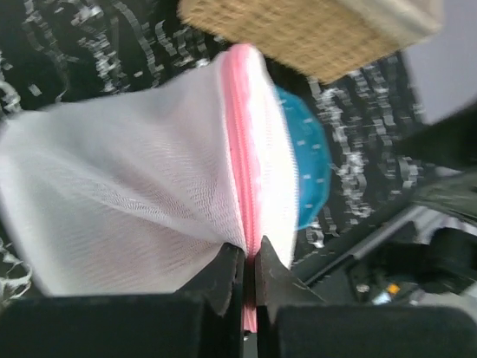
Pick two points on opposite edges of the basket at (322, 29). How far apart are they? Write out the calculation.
True size ~ 26.1 cm
Edge pixels: (213, 33), (432, 33)
Apparent size = 432 - 213 = 219 px
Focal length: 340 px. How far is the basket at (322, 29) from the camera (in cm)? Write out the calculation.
Distance = focal length * true size / apparent size = 340 * 26.1 / 219 = 40.5 cm
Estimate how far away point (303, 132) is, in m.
0.48
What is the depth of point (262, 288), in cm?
8.8
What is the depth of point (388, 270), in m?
0.55
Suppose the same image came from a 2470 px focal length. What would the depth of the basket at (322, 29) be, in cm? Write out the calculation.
Distance = focal length * true size / apparent size = 2470 * 26.1 / 219 = 294.4 cm
